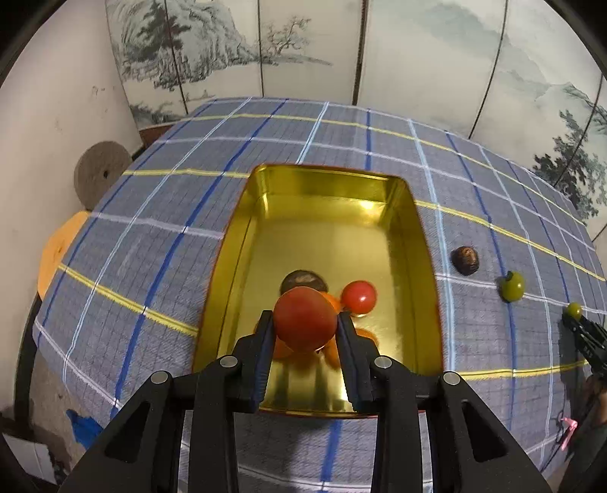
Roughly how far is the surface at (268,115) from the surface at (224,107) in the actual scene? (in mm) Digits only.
155
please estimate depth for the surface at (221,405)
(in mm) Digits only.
56
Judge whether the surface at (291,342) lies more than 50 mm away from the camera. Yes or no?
Yes.
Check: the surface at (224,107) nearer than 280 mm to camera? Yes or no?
No.
